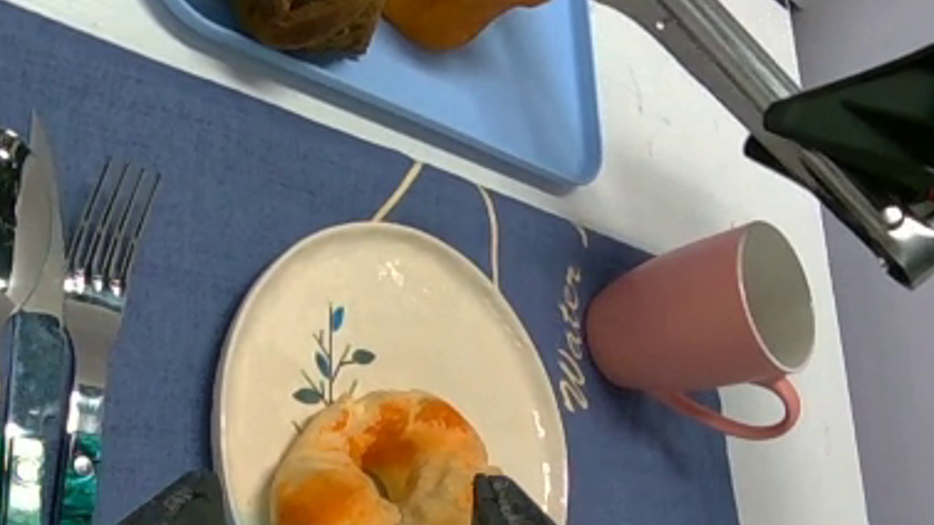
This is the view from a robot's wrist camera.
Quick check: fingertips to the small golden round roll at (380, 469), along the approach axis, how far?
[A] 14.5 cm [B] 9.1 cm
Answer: A
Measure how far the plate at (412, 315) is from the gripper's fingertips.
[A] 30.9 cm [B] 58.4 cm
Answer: A
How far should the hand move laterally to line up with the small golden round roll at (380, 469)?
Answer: right by 0.4 cm
